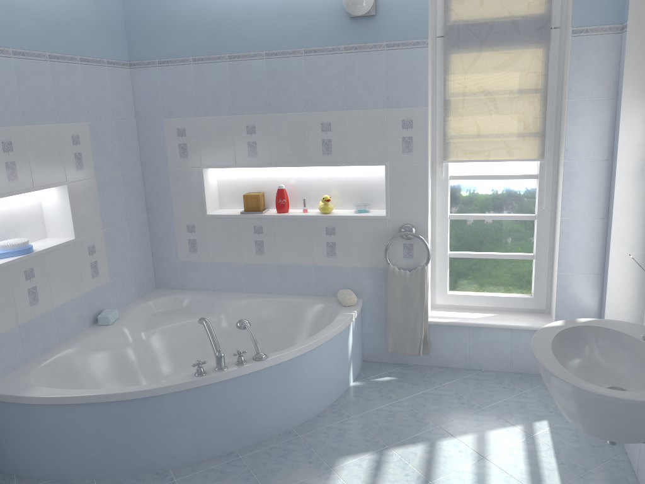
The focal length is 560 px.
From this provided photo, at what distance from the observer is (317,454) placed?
281 centimetres

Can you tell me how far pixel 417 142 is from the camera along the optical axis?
3370 millimetres

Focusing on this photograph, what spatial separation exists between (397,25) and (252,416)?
2330mm

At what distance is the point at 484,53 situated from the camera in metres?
3.31

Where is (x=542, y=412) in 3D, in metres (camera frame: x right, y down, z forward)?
(1.22, 0.94, 3.09)

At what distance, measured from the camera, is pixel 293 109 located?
3525 mm

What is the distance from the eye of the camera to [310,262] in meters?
3.74

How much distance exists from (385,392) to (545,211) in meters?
1.48

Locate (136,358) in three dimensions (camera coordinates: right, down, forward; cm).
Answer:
(-113, 71, 341)

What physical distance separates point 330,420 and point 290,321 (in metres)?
0.83

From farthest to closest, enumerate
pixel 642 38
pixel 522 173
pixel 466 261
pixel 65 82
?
pixel 466 261 → pixel 522 173 → pixel 65 82 → pixel 642 38

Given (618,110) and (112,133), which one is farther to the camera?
(112,133)

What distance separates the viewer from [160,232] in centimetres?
399

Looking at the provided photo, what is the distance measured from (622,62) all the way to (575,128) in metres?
0.40

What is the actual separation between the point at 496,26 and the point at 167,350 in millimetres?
2826

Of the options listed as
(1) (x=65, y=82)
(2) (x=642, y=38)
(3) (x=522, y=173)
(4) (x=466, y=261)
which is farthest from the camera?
(4) (x=466, y=261)

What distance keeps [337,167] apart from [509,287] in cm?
138

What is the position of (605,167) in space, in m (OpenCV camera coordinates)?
(1.59, -0.41, 3.13)

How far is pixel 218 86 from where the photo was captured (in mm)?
3622

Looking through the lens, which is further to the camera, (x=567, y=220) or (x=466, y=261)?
(x=466, y=261)

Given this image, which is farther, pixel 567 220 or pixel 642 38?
pixel 567 220

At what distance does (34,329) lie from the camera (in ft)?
9.81

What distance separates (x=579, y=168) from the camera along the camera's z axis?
3.17m
